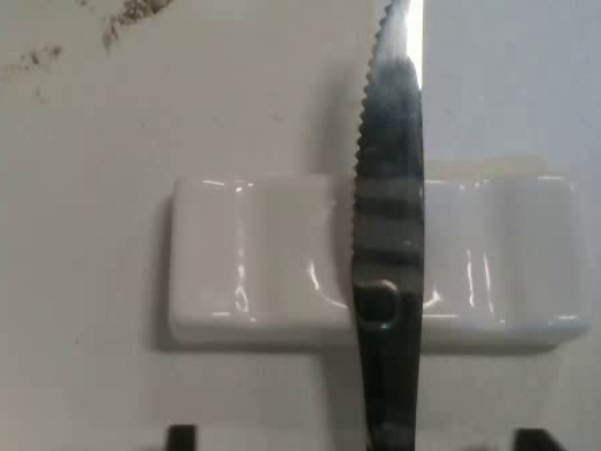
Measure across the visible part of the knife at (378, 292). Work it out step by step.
True span ≈ 1.7 cm
Edge pixels: (353, 292), (423, 292)
Apparent span = 423 − 353 = 70 px
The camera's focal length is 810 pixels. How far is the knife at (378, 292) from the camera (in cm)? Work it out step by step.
Depth = focal length × true span ÷ apparent span = 810 × 1.7 ÷ 70 = 19.7 cm
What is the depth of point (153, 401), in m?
0.214
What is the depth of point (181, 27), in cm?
23.2
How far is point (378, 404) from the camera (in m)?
0.202
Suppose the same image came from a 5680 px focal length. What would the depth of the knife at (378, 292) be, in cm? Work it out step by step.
Depth = focal length × true span ÷ apparent span = 5680 × 1.7 ÷ 70 = 137.9 cm
